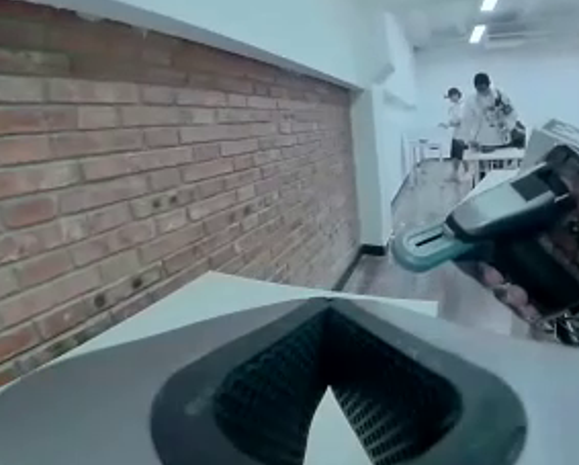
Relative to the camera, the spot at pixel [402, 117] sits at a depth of 4076 millimeters.
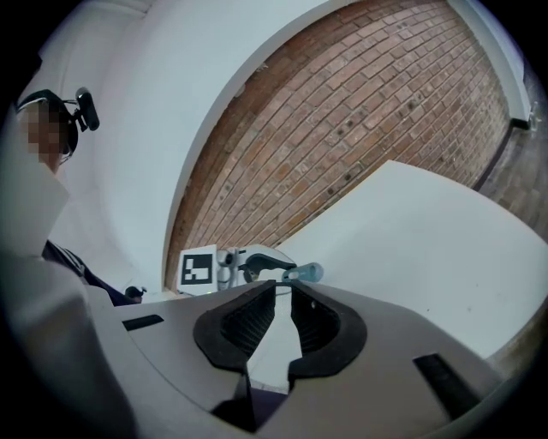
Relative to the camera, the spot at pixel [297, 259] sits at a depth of 473 millimeters.
